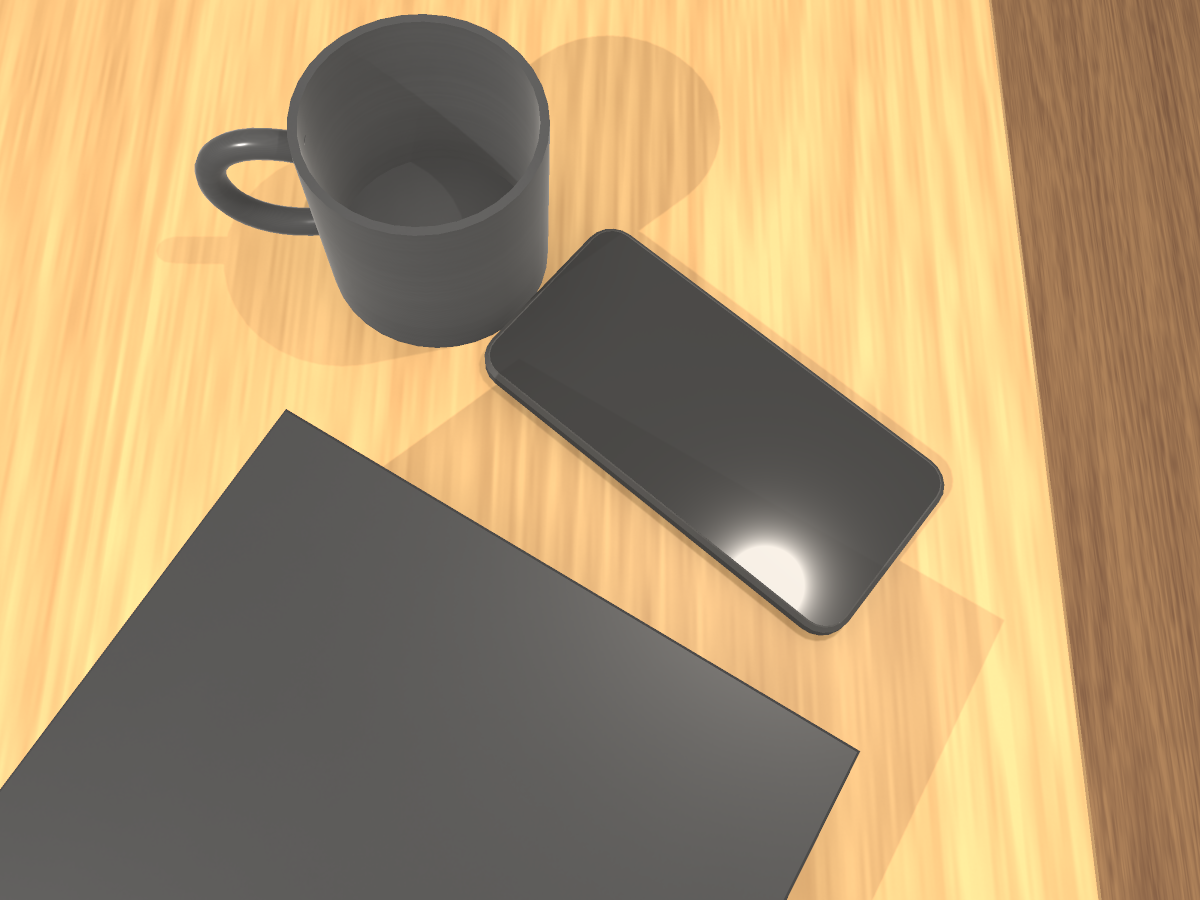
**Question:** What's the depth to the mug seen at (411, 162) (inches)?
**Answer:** 17.2

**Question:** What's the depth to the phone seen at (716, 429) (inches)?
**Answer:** 15.8

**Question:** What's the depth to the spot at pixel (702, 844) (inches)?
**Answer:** 11.1

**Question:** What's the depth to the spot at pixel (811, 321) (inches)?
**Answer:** 16.8

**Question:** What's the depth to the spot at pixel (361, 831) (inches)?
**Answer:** 10.9

